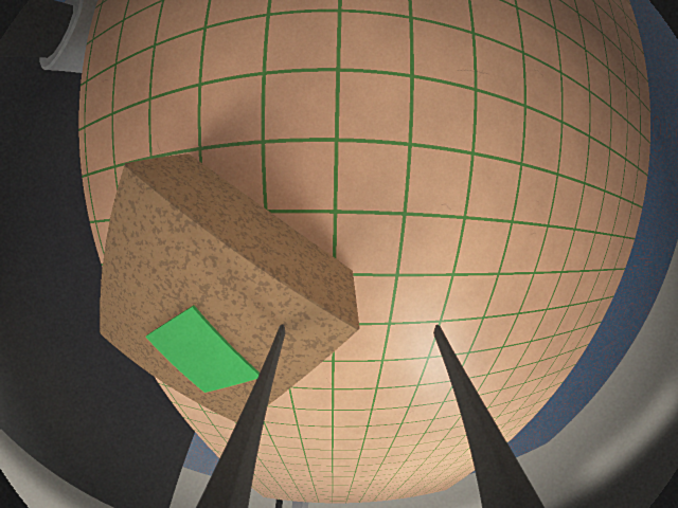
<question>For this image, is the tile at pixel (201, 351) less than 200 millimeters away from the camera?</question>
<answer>Yes</answer>
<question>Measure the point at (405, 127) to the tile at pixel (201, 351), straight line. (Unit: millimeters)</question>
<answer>About 186 millimeters</answer>
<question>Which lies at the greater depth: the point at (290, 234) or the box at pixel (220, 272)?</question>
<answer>The point at (290, 234)</answer>
